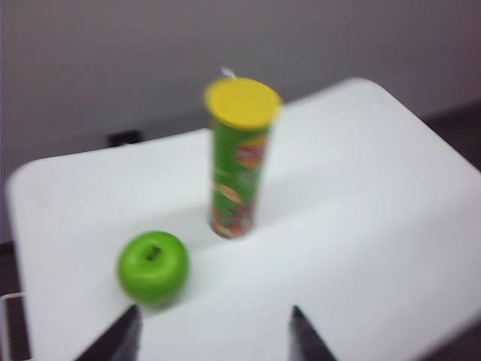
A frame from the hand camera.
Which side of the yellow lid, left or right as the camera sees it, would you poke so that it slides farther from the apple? Left
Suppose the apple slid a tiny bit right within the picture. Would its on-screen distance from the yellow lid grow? No
